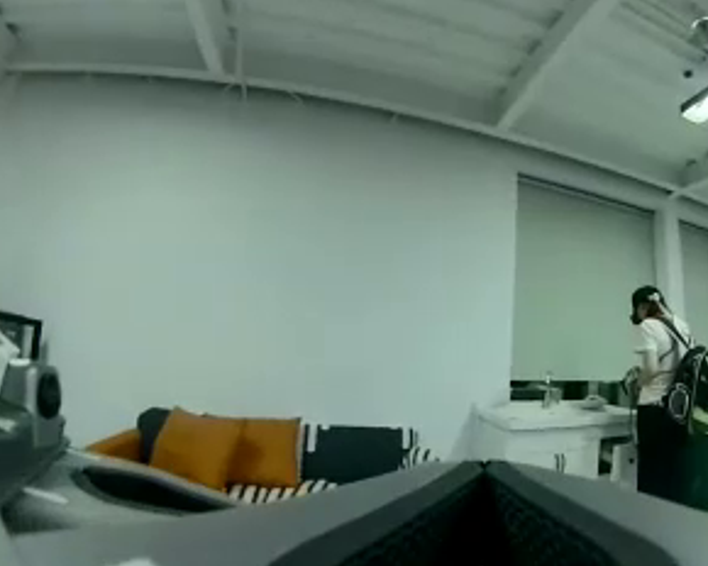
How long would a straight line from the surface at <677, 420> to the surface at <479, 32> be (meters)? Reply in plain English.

roughly 2.38 metres

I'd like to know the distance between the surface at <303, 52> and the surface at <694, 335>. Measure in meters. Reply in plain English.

roughly 4.12 metres

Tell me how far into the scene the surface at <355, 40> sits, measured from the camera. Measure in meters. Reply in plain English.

Roughly 2.11 metres.

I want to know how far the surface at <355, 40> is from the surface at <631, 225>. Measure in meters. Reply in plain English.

Estimated: 2.75 metres.

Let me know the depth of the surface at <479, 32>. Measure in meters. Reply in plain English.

That's 1.79 metres.

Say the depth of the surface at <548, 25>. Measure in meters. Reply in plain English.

Somewhere near 1.58 metres.

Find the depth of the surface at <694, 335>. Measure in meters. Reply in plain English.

I'd estimate 2.50 metres.

